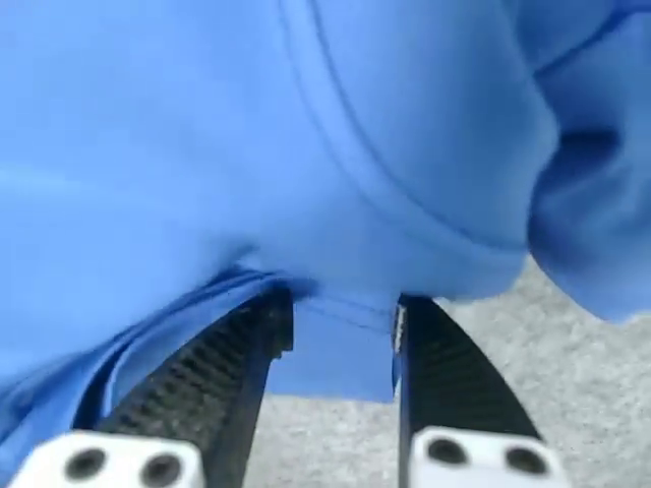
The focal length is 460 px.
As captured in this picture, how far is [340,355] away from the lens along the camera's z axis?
15.0cm

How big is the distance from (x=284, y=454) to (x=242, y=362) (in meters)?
0.11

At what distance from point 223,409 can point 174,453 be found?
15 mm

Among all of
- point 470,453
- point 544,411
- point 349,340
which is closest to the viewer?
point 470,453

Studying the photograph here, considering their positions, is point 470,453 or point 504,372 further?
point 504,372

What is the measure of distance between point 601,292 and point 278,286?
3.36 inches

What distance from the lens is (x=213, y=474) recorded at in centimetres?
7.8

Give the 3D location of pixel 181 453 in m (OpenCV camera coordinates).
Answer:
(-0.022, 0.035, 0.075)

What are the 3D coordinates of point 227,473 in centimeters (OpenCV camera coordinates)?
(-1.7, 4.3, 8.6)

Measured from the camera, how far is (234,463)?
0.09 meters

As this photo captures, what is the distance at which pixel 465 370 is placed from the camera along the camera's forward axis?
0.10 meters

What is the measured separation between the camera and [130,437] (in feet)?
0.26

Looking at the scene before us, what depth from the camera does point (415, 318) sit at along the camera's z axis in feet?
0.38

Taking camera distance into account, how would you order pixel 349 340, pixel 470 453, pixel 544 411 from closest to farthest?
pixel 470 453
pixel 349 340
pixel 544 411

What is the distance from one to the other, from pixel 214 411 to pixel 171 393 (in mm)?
10

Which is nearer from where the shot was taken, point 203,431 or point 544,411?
point 203,431

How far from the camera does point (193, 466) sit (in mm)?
73

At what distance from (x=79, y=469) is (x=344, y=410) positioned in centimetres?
11.6

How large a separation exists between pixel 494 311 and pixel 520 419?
66 millimetres

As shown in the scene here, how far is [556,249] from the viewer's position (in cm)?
11.4

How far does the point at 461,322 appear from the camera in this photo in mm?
150

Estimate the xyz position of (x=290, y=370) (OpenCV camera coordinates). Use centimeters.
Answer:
(-1.0, 4.4, 15.5)

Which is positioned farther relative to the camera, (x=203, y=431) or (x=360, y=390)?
(x=360, y=390)
